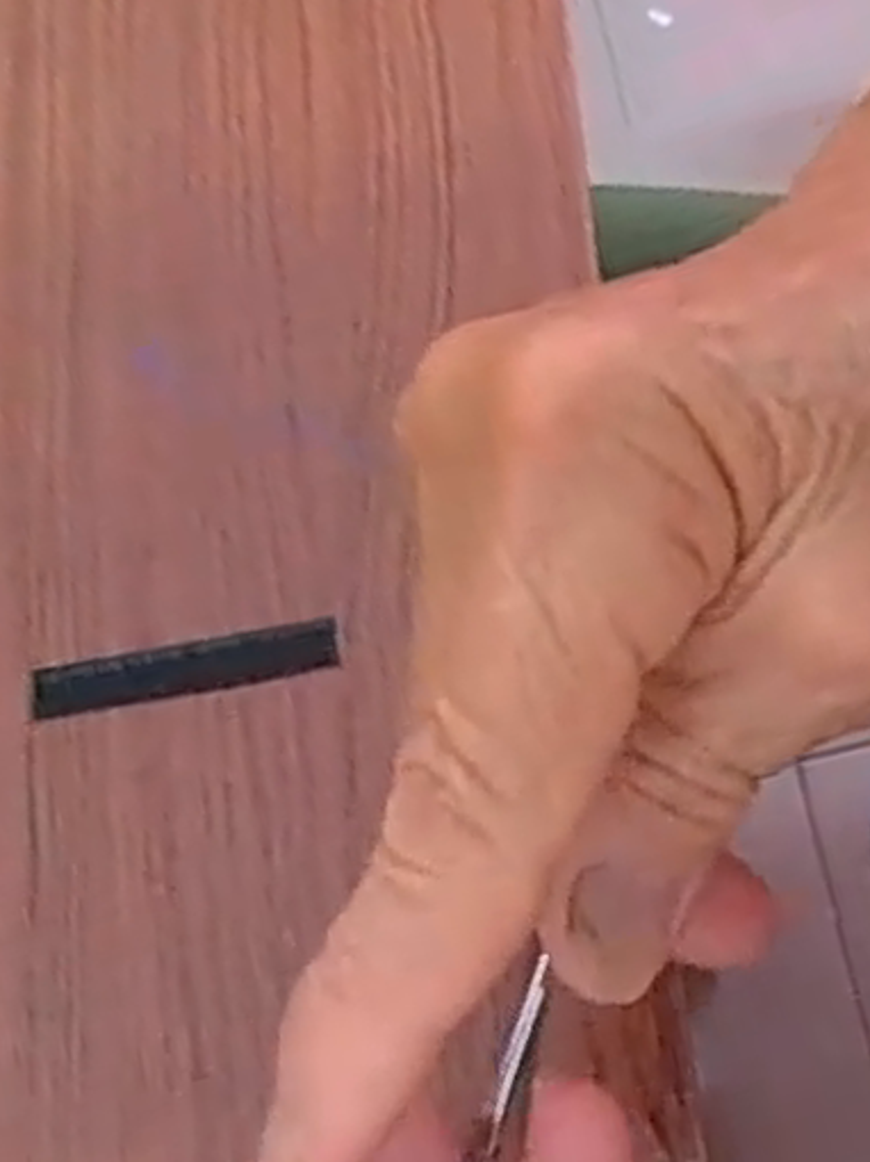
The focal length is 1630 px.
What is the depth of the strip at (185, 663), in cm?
29.4
